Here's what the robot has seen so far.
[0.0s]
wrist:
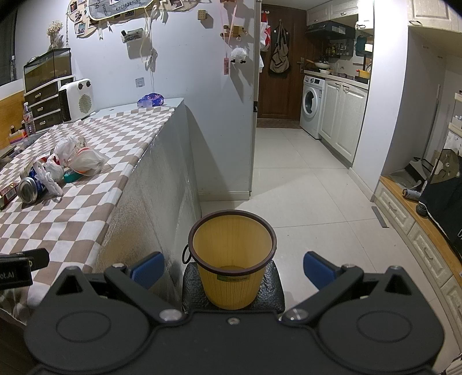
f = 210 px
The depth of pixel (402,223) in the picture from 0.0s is 1.24 meters.
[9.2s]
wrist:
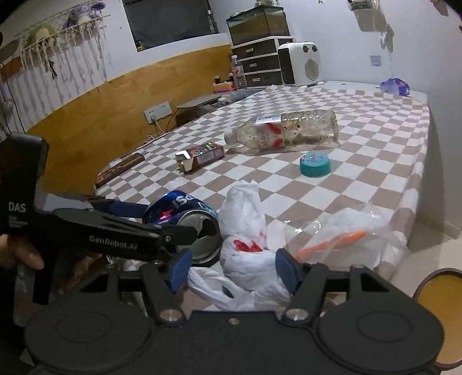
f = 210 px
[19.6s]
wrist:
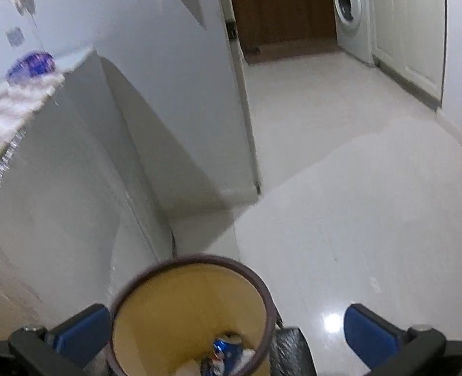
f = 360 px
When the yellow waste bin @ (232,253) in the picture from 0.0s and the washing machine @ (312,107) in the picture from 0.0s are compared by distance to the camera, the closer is the yellow waste bin.
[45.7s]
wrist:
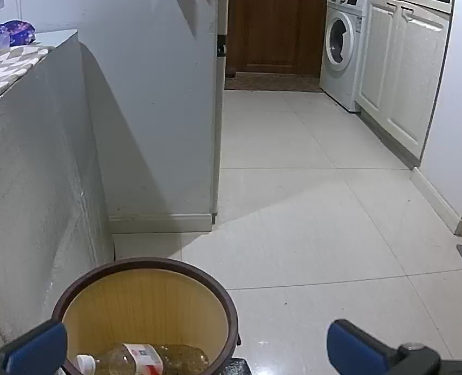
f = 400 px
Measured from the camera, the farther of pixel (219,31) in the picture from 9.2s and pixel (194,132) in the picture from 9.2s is pixel (219,31) in the picture from 9.2s.
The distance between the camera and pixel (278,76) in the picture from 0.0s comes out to 2.93 meters.
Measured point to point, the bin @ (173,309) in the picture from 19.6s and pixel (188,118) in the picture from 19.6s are 0.80 meters apart.
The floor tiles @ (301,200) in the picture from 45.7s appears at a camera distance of 1.76 meters.
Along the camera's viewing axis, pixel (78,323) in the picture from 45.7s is 0.55 meters out.
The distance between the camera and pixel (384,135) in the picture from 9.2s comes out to 0.37 meters.
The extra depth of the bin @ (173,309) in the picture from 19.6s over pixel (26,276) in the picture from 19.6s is 0.16 meters.
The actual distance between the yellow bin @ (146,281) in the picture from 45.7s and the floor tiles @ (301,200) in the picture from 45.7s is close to 1.23 meters.
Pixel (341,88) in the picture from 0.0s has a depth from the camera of 1.91 meters.
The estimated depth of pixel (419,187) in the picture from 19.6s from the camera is 1.39 meters.
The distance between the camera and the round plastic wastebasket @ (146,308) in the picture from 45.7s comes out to 0.64 meters.
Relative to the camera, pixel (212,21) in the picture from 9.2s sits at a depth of 1.25 meters.
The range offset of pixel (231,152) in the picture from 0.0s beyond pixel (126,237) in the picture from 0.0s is 1.06 meters.
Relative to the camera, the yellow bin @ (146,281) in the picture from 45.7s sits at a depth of 0.62 meters.
